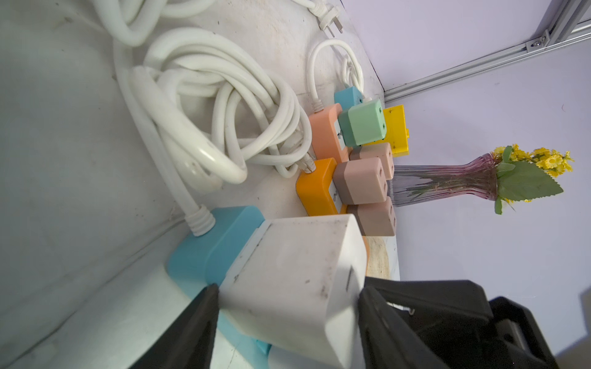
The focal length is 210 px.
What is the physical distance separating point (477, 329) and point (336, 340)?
106mm

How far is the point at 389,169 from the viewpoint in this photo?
0.252m

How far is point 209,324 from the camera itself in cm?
8.2

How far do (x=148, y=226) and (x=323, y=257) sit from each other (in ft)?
0.294

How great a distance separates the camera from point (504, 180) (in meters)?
0.404

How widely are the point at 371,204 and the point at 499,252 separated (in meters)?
0.570

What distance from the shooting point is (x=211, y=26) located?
14.9 centimetres

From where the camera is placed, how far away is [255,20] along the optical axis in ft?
0.618

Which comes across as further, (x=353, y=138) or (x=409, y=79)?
(x=409, y=79)

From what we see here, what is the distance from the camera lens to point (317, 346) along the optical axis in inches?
2.86

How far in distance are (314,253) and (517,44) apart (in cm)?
82.1

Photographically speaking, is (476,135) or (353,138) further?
(476,135)

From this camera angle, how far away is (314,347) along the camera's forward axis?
7.4 centimetres

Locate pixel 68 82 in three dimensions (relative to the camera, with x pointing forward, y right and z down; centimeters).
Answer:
(8.7, -9.4, -3.9)

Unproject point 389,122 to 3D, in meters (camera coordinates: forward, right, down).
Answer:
(0.285, 0.135, -0.077)

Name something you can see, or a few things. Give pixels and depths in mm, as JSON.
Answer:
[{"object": "white plug", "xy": [288, 255], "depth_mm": 91}]

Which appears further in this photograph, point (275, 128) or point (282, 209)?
point (282, 209)

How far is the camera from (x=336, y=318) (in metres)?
0.074
